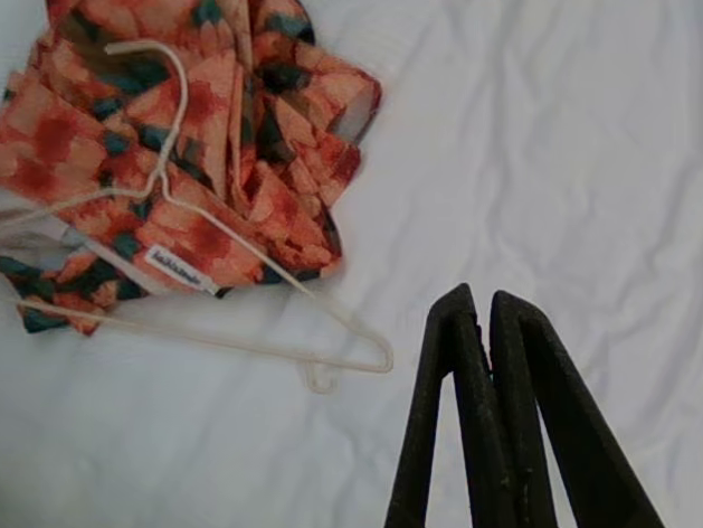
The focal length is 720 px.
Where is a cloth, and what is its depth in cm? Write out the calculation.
Position in the image: (282, 104)
Opposite edges: (7, 88), (344, 188)
Apparent span = √((344 − 7)² + (188 − 88)²) = 352 px
Actual span ≈ 28.3 cm
Depth = focal length × actual span / apparent span = 720 × 28.3 / 352 = 57.9 cm
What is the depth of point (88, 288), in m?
0.579
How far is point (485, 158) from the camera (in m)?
0.617
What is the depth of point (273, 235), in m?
0.575
